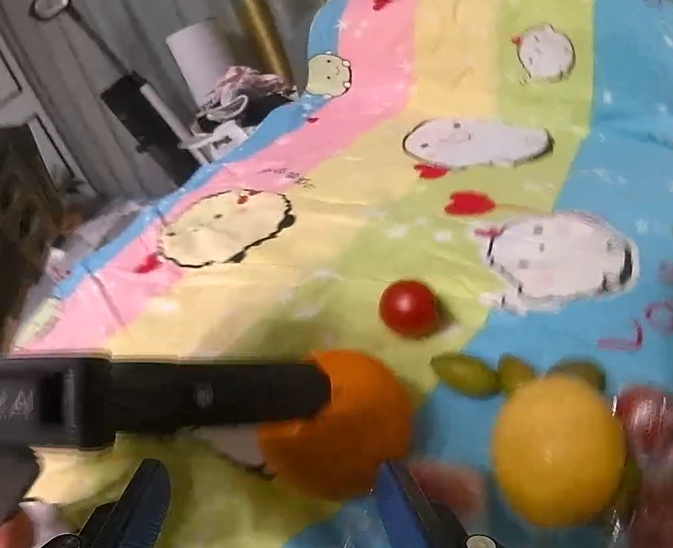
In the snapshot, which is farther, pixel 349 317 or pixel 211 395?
pixel 349 317

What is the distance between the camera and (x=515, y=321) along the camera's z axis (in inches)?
8.29

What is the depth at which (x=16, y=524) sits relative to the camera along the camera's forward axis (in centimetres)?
9.3

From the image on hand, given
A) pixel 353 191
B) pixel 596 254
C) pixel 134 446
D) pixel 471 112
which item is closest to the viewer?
pixel 134 446

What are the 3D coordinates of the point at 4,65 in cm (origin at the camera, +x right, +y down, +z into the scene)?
(-176.3, -134.8, 154.1)

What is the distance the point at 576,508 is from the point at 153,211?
49.4 cm

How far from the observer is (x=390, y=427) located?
0.472 ft

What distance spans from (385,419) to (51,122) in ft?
8.467

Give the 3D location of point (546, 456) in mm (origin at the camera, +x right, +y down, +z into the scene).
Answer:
(72, 55, 112)

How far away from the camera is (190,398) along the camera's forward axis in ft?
0.281

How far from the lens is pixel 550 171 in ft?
1.087

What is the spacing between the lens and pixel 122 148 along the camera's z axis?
1746 mm

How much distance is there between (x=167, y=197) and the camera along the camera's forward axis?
0.482 m

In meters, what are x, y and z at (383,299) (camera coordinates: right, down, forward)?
(0.026, 0.014, 0.224)

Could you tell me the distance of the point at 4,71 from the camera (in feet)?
5.103

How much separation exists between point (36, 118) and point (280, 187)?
7.551 feet

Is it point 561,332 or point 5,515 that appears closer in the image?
point 5,515

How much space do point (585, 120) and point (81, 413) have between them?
0.548 meters

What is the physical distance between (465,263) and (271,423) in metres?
0.192

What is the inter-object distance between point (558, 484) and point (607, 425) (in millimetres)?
26

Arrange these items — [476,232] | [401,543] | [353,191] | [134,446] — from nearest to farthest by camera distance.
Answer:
[401,543], [134,446], [476,232], [353,191]

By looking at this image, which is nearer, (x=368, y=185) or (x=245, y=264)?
(x=245, y=264)

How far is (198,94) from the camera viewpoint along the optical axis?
110.4 centimetres
